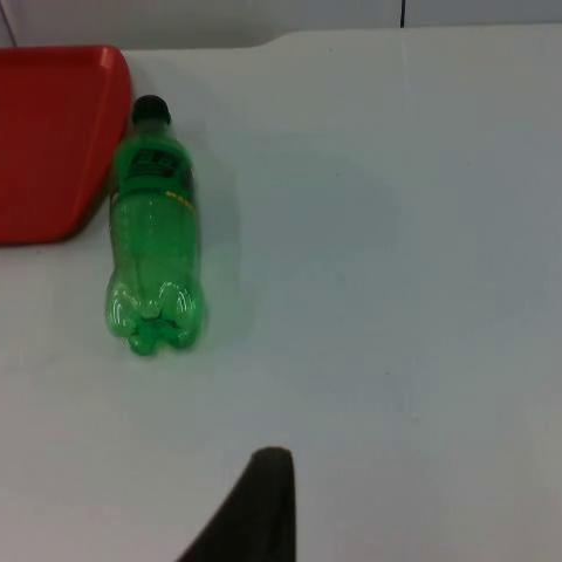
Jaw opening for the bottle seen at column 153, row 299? about 5.8 cm
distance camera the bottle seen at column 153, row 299 about 44.6 cm
